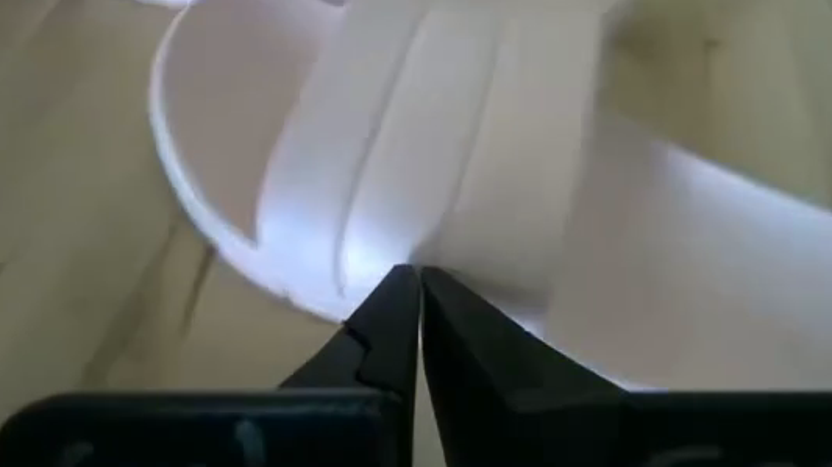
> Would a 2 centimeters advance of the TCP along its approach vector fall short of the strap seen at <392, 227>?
Nope.
